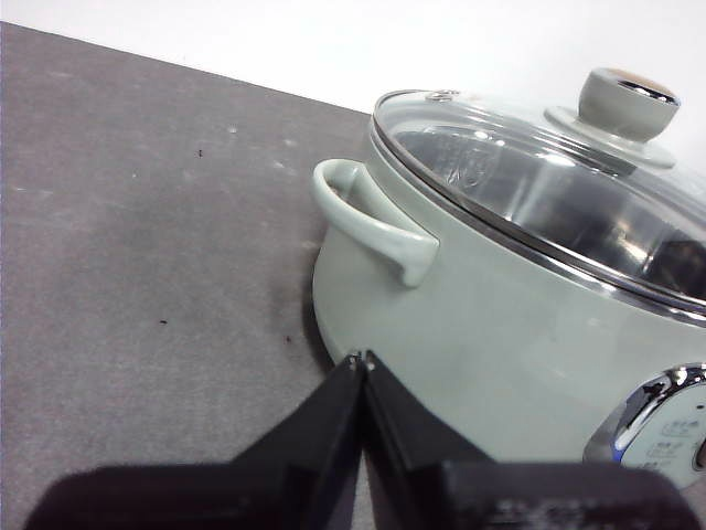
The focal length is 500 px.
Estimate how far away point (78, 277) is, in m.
0.308
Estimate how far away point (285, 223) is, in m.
0.429
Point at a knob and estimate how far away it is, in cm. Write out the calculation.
Pixel: (623, 104)
Edges: (583, 88), (668, 122)
Apparent span = sqrt((668 - 583)**2 + (122 - 88)**2) = 92 px
Physical span ~ 5.2 cm
Distance from the camera = focal length * physical span / apparent span = 500 * 5.2 / 92 = 28.3 cm
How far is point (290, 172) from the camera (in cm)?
51.5
